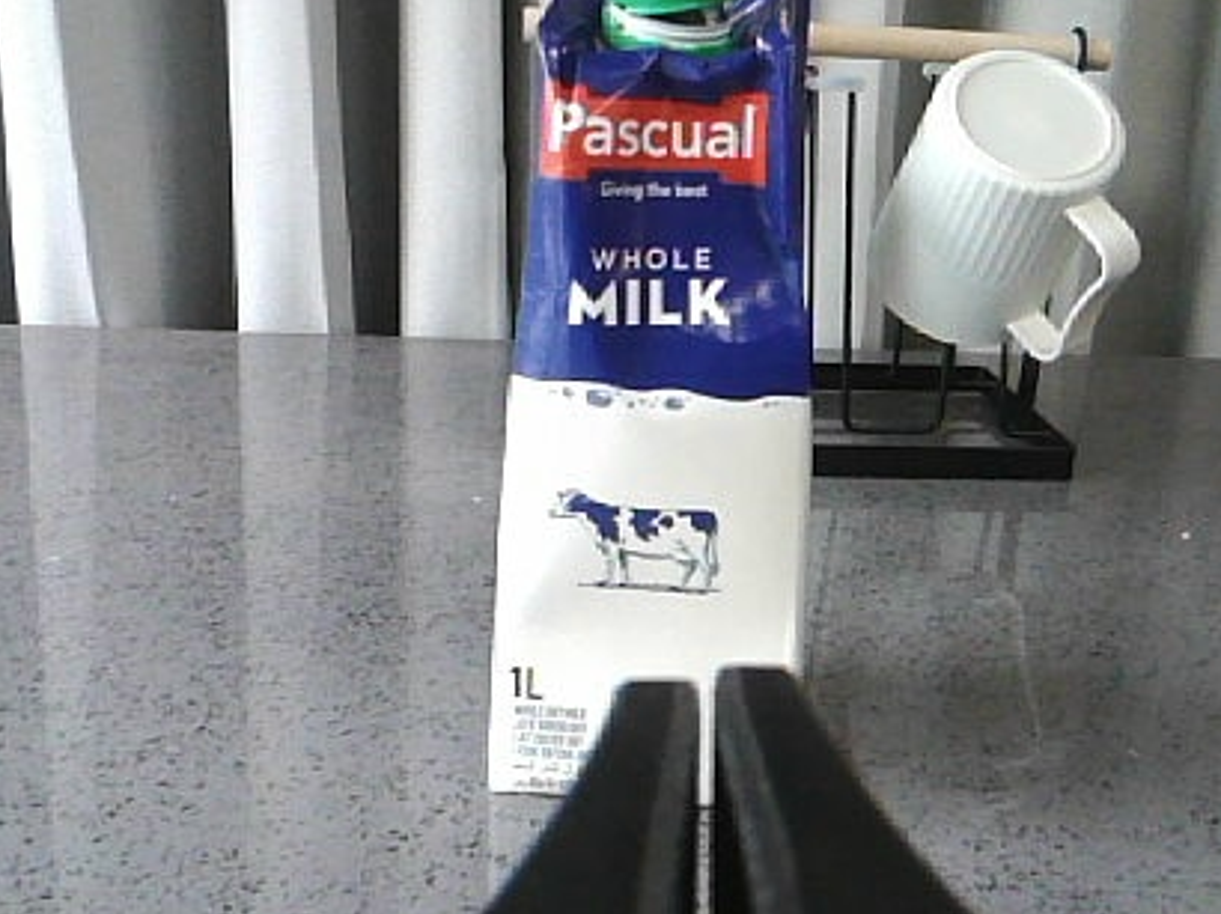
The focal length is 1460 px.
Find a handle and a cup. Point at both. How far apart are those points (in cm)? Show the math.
Handle: pixel (1100, 227), depth ≈ 54.1 cm
Cup: pixel (993, 200), depth ≈ 54.3 cm
Difference across the image ≈ 4.0 cm
Depth difference = 54.3 - 54.1 = 0.2 cm
Straight-line distance = √(difference across the image² + depth difference²) = √(4.0² + 0.2²) = 4.0 cm
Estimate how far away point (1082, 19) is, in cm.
76.1
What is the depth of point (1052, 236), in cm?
55.5
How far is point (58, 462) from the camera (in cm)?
55.3
